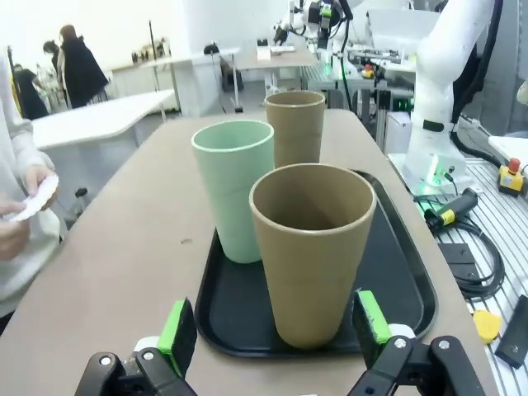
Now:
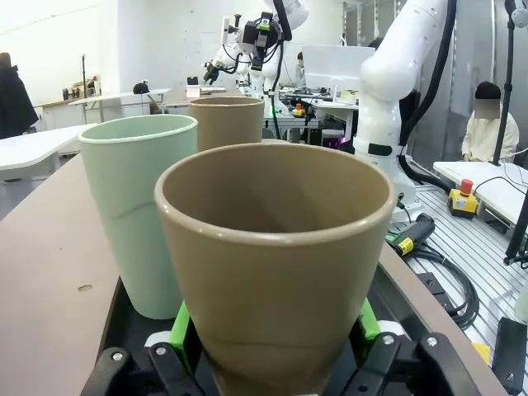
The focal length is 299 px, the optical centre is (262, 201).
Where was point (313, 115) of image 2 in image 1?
[382, 76]
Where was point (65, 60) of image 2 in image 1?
[131, 25]
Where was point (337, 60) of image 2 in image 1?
[404, 23]
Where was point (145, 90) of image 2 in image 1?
[215, 50]
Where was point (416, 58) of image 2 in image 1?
[465, 43]
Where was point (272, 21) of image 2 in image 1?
[334, 4]
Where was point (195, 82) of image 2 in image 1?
[265, 43]
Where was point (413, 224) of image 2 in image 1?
[458, 197]
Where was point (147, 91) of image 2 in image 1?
[217, 51]
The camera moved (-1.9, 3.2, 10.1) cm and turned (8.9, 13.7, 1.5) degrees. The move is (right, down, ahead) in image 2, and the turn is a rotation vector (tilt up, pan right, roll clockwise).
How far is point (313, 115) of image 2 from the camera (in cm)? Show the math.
In image 1: (382, 76)
Lens distortion: too large to triangulate
Depth by eye ≈ 216.4 cm
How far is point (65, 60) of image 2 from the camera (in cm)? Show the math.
In image 1: (131, 25)
Lens distortion: too large to triangulate
Depth by eye ≈ 392.2 cm
